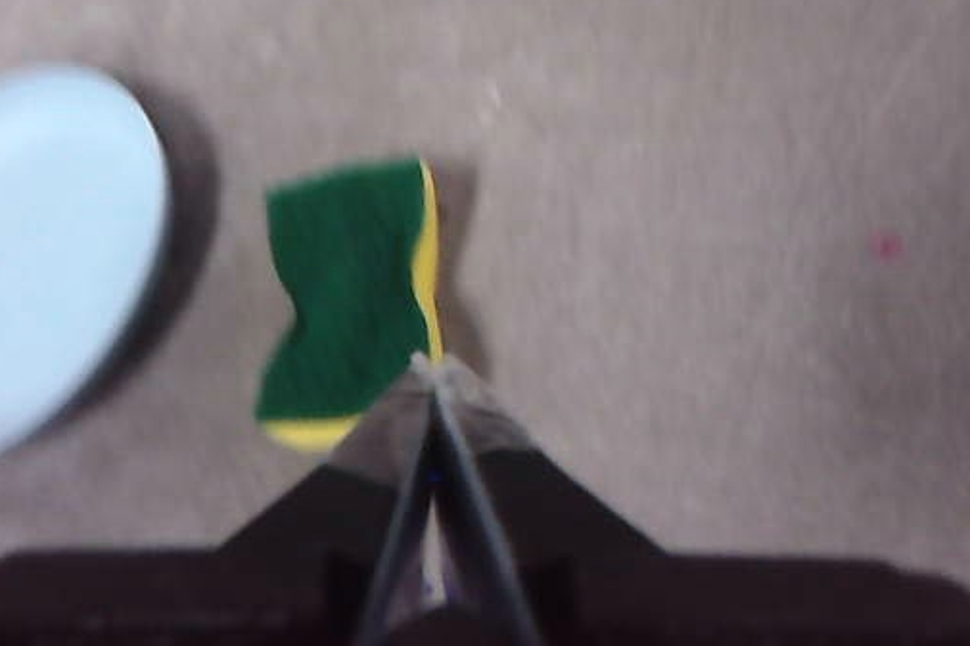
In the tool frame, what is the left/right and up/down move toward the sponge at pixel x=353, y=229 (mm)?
Left by 30 mm / down by 48 mm
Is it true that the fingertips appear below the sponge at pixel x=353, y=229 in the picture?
Yes
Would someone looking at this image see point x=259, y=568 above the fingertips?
No
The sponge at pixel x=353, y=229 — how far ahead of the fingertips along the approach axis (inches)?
About 7.2 in
